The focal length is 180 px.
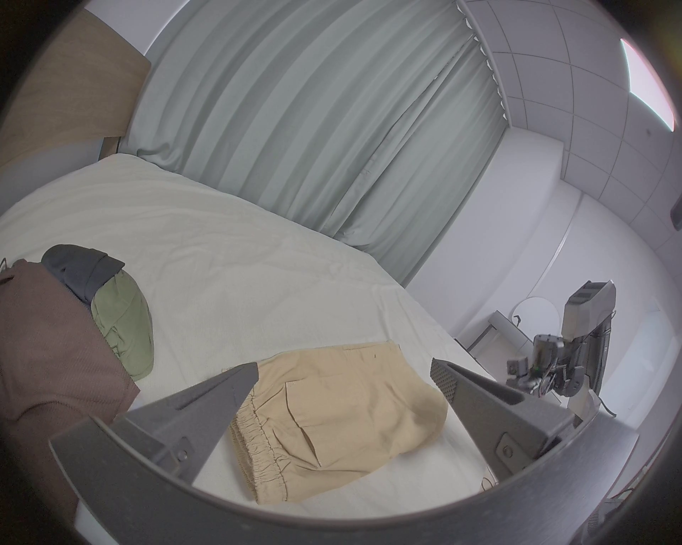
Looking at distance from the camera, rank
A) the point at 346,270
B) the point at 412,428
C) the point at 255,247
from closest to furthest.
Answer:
the point at 412,428 → the point at 255,247 → the point at 346,270

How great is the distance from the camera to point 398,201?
148.4cm

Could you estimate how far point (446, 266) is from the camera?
2.015 metres

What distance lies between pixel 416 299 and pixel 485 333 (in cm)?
97.7

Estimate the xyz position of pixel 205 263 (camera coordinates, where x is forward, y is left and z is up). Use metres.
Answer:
(0.362, 0.309, 0.023)

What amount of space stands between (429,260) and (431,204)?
0.721 metres

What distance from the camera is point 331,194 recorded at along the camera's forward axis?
1.254 meters

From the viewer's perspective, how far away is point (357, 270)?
1.055m

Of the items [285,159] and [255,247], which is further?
[285,159]

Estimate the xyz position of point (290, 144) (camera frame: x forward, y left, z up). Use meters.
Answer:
(0.898, 0.285, 0.735)

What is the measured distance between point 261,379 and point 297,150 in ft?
3.728

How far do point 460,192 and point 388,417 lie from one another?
2265 millimetres

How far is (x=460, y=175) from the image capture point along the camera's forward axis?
159.6cm

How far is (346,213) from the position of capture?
1333mm

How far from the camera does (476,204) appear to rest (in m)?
1.810

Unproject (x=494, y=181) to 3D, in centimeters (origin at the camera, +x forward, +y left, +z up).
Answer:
(165.9, -184.5, 110.6)

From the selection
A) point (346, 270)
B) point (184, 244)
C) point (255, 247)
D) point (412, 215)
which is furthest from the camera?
point (412, 215)

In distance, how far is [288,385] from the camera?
22.5cm

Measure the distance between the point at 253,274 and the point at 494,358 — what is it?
2810 millimetres

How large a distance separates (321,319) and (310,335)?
0.076m

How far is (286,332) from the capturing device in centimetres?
35.4

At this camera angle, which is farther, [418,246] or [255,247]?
[418,246]

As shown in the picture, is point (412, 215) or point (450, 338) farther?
point (412, 215)
